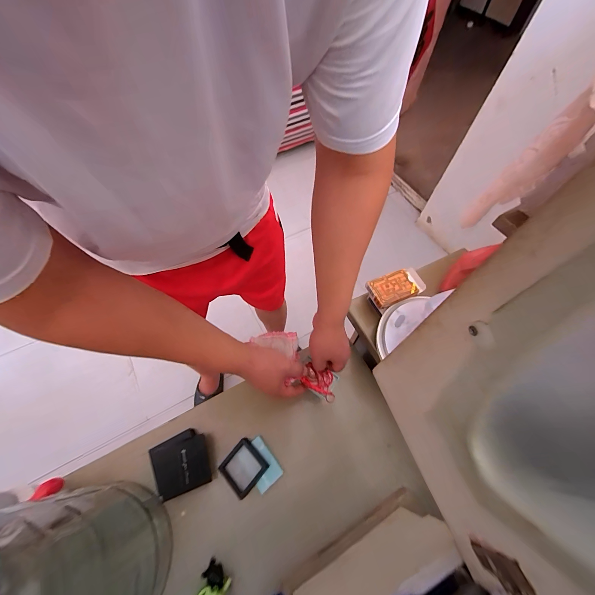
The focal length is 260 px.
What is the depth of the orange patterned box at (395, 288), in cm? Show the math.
Endpoints: (371, 299), (418, 275)
Physical span ≈ 10.8 cm
Apparent span = √((418 − 371)² + (299 − 275)²) = 53 px
Depth = focal length × physical span ÷ apparent span = 260 × 10.8 ÷ 53 = 53.0 cm
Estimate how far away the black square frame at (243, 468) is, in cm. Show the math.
Endpoints: (259, 451), (230, 486)
Physical span ≈ 8.4 cm
Apparent span = √((259 − 230)² + (486 − 451)²) = 45 px
Depth = focal length × physical span ÷ apparent span = 260 × 8.4 ÷ 45 = 48.5 cm
